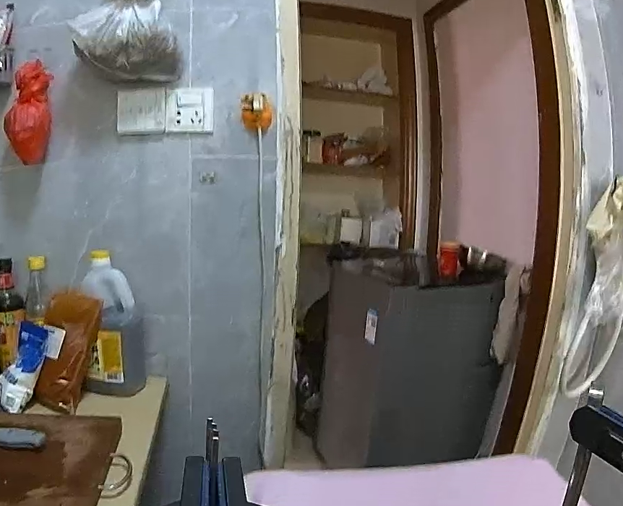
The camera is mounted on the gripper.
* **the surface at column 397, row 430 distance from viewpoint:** 135 cm
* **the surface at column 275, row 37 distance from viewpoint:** 78 cm
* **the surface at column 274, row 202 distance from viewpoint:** 82 cm
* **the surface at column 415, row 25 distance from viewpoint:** 206 cm
